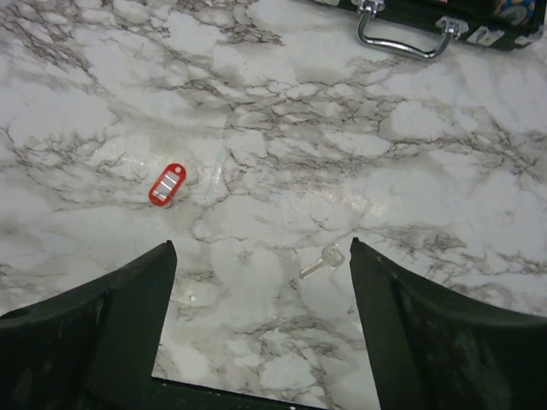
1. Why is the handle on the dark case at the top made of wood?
The handle isn't wooden; it's shiny, silver-coloured metal.
2. how far is the key at pixel (320, 261) from the tabletop at pixel (256, 111) in real life
Report lengths in metres. Roughly is fine.
0.18
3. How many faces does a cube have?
A cube has six faces.
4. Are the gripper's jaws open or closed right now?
The gripper is open, with a wide gap between its two dark jaws.
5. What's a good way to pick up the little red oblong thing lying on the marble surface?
Since it's small and lies flat, come straight down over it and pinch it gently across its narrow sides.
